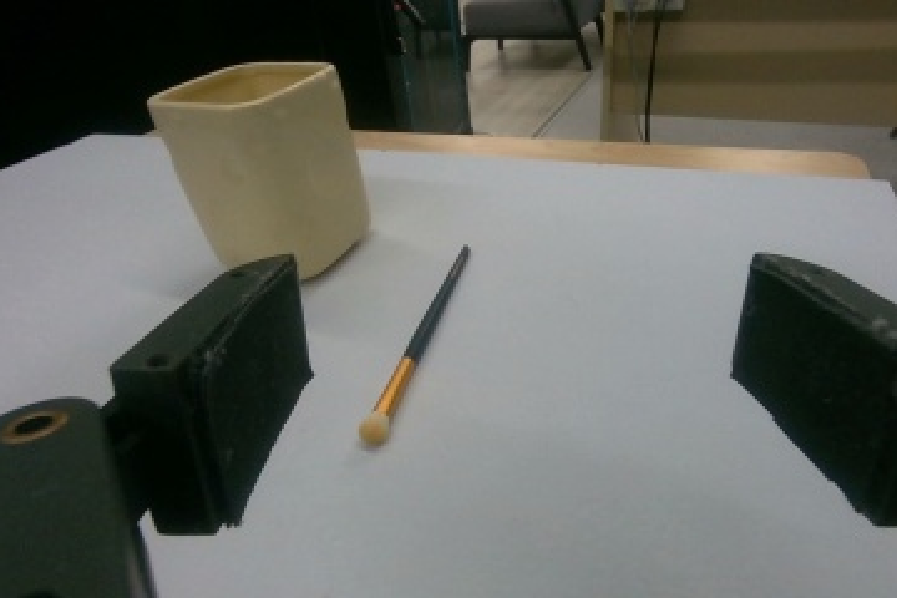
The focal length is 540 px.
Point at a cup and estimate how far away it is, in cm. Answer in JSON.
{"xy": [250, 120], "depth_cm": 26.8}
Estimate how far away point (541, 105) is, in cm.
277.7
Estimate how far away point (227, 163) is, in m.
0.28
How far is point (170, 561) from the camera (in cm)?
19.3
